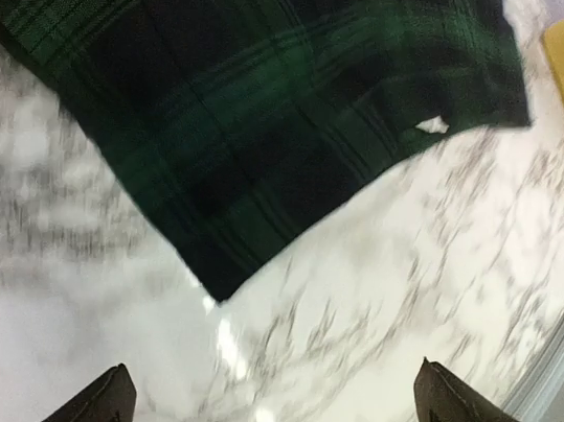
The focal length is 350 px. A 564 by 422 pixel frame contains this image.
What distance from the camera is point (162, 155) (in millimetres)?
162

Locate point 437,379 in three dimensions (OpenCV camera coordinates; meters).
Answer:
(0.042, 0.045, 0.081)

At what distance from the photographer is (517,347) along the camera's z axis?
11.96 inches

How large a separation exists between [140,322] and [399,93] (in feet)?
0.726

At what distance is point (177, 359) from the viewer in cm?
16.6

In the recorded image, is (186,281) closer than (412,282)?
Yes

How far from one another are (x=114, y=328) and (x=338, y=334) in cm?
13.0

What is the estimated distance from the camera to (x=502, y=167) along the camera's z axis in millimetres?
306

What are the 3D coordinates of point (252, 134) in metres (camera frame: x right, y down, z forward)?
(-0.014, -0.038, 0.172)

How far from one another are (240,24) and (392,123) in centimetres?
12.5

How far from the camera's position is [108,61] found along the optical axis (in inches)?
5.84

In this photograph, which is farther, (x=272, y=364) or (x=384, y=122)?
(x=384, y=122)

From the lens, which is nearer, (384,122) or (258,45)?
(258,45)

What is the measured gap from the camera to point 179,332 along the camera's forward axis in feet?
0.552

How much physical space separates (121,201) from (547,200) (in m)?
0.451

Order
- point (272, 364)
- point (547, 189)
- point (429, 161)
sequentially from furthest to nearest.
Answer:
point (547, 189)
point (429, 161)
point (272, 364)

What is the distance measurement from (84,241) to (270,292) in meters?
0.102

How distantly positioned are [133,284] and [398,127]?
0.639ft

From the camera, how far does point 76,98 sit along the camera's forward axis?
0.151 metres

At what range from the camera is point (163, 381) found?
0.532 ft

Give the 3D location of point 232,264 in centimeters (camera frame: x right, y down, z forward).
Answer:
(-2.6, 2.8, 18.3)

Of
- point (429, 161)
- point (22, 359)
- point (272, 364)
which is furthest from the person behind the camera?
point (429, 161)

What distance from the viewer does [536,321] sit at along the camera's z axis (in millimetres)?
325
